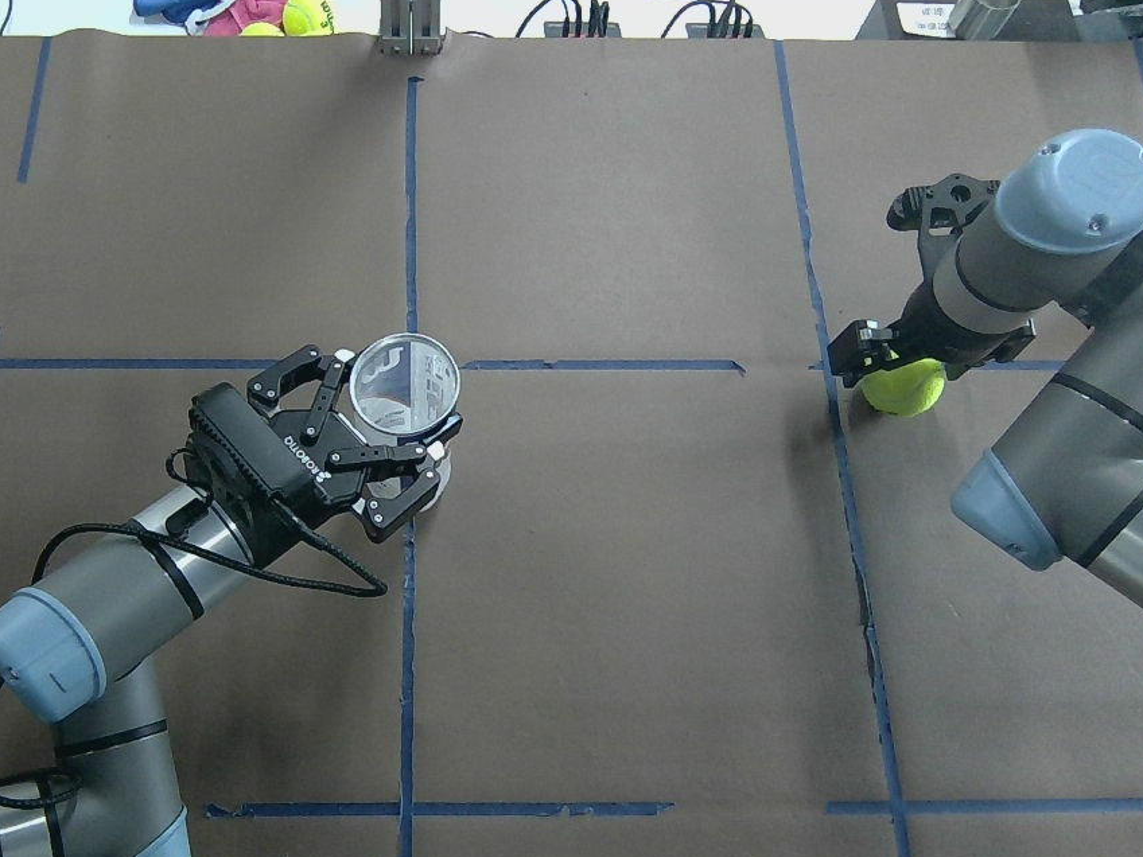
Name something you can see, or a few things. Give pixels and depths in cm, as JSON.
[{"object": "white tennis ball can", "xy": [403, 384], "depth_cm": 74.5}, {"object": "yellow ball among toys", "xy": [304, 15], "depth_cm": 111.3}, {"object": "pink and blue toy pile", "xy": [202, 15], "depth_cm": 116.3}, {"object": "aluminium frame post", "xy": [408, 22], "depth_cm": 99.0}]
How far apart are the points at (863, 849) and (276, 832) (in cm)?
46.7
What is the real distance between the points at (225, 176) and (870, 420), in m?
0.680
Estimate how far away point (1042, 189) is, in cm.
55.8
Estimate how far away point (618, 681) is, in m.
0.792
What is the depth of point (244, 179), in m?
0.973
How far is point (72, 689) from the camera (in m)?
0.536
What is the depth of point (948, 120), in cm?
100.2
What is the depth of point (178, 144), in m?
0.983
